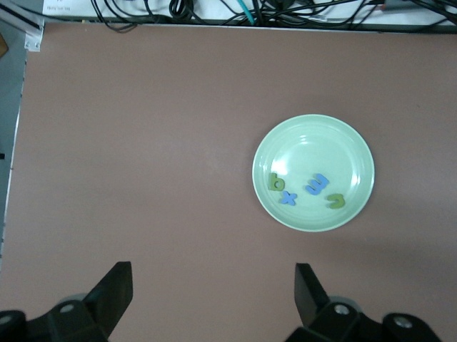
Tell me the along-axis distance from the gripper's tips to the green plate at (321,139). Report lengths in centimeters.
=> 33.1 cm
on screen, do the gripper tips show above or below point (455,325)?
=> Above
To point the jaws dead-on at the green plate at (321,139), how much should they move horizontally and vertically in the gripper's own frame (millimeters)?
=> Right: 169 mm, up: 95 mm
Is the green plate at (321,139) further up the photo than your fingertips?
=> Yes
